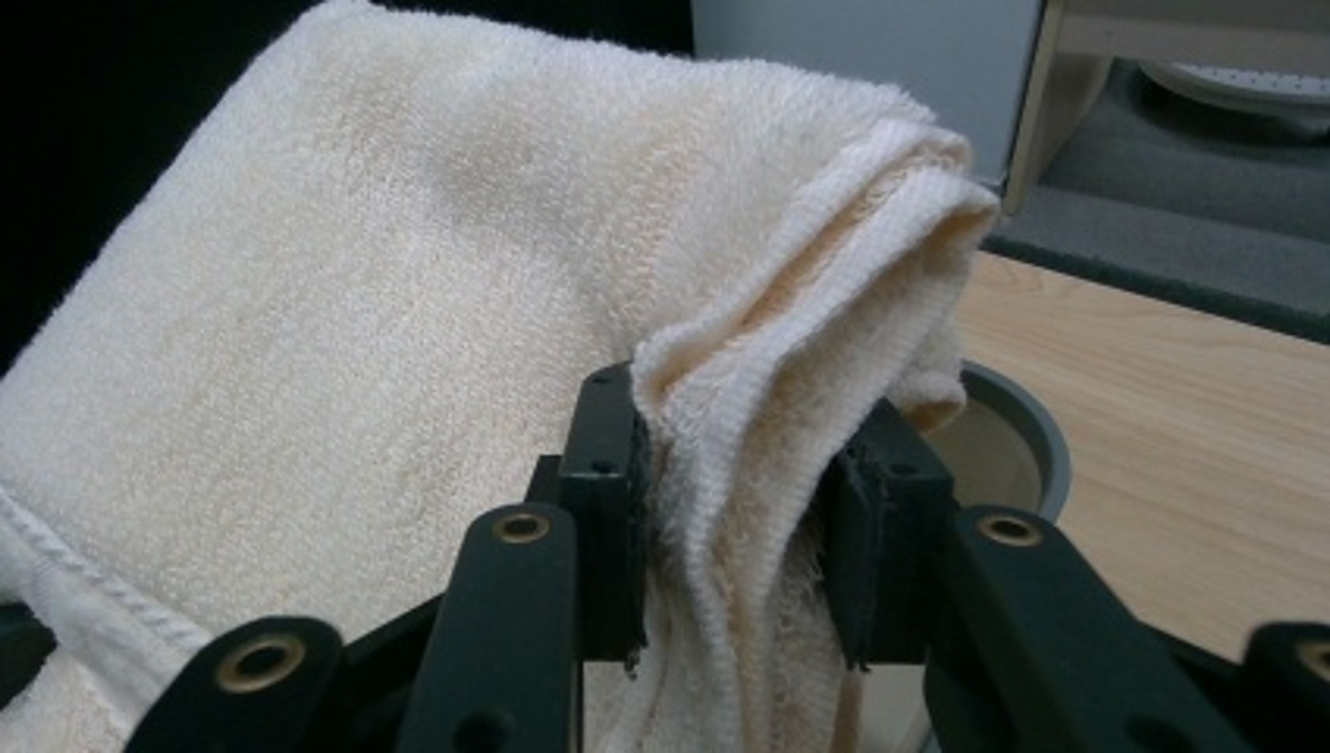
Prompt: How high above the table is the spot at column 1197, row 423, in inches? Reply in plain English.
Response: The spot at column 1197, row 423 is 0.0 in above the table.

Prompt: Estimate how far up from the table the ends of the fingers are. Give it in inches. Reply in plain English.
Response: To bring its tips level with the table, the hand must descend 6.6 in.

